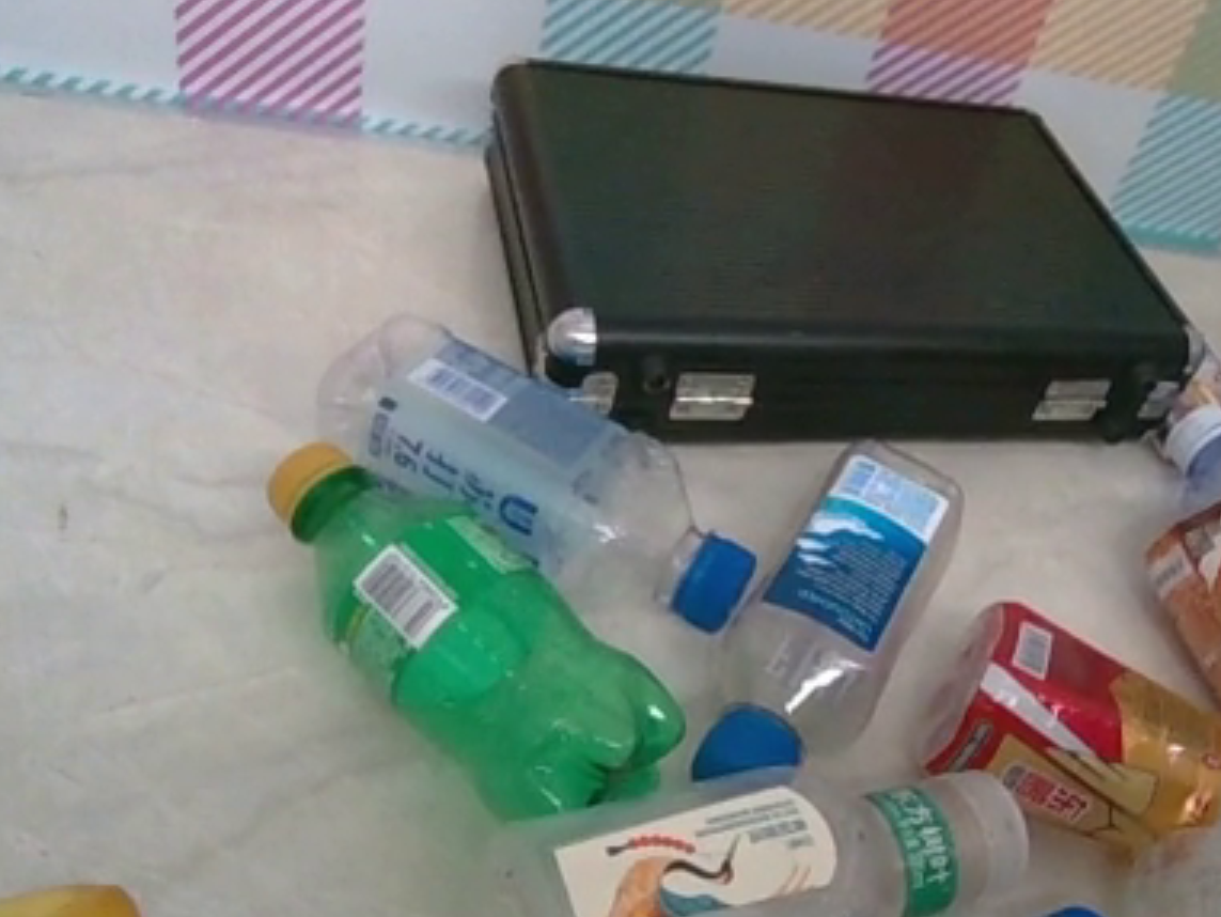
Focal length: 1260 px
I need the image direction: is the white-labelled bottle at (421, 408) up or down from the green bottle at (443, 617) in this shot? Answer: Up.
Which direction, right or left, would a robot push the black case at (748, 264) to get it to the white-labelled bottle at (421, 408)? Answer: Left.
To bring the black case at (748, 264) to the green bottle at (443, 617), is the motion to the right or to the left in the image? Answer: Left.
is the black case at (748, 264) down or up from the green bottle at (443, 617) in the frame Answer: Up.
